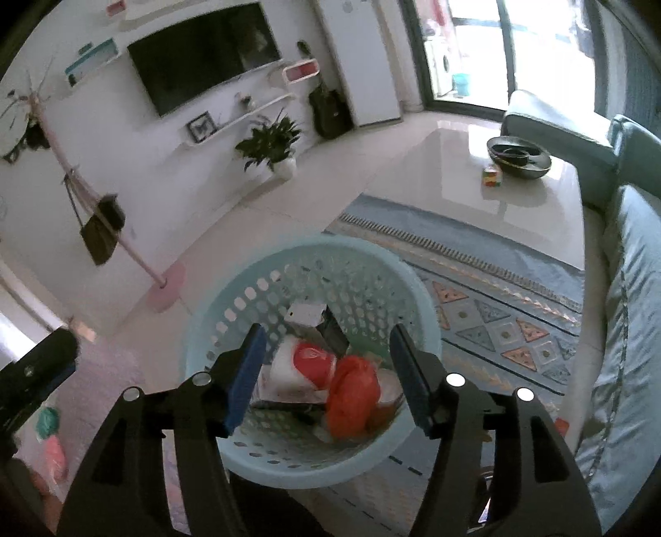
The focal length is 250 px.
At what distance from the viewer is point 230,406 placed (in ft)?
0.223

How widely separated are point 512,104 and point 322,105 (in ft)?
5.213

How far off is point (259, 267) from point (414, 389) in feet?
0.865

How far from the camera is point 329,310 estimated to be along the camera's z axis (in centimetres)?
33.4

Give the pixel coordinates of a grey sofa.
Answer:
(632, 330)

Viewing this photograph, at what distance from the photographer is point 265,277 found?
319 mm

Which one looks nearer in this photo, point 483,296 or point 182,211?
point 483,296

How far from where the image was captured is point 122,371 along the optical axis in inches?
41.97

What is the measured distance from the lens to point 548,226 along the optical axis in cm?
49.9

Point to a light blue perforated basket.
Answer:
[231, 301]

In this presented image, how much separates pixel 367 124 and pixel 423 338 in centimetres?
246.0

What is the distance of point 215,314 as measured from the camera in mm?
284

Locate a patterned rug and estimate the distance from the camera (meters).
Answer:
[495,314], 0.419 meters

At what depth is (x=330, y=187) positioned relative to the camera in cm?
160.3

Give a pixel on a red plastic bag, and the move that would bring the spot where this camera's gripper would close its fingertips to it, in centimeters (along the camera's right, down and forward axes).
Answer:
(351, 392), offset (2.1, 9.7, 12.3)

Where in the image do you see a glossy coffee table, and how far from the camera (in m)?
(495, 206), 0.596 m

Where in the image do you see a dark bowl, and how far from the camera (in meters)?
(518, 157), 0.613 meters

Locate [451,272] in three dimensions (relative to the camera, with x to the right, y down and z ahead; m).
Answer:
(0.262, 0.009, 0.511)

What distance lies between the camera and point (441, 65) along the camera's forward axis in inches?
82.34

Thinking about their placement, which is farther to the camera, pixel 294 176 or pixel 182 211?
pixel 294 176

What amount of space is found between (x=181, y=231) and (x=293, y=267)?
162.7 centimetres

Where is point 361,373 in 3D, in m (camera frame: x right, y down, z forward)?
(0.034, 0.116, 0.265)
